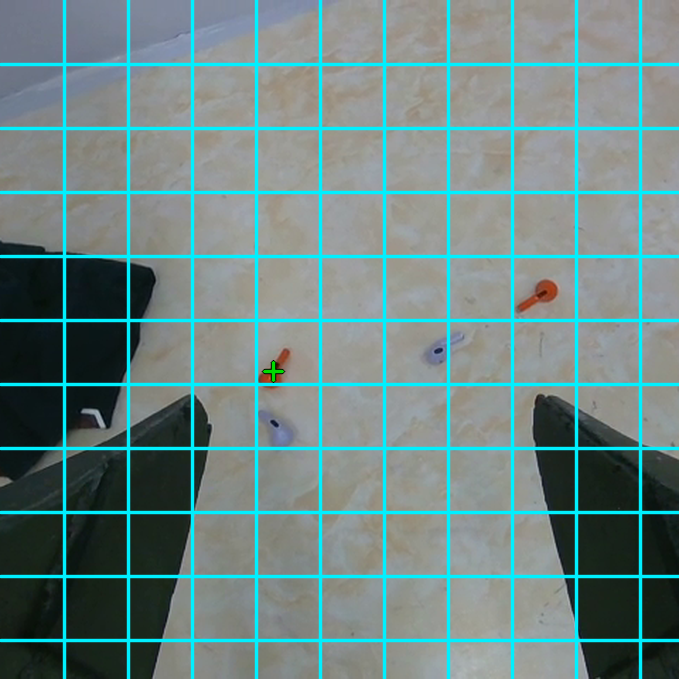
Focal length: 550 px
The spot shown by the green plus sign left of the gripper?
yes
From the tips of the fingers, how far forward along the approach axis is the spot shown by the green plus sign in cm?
15.5
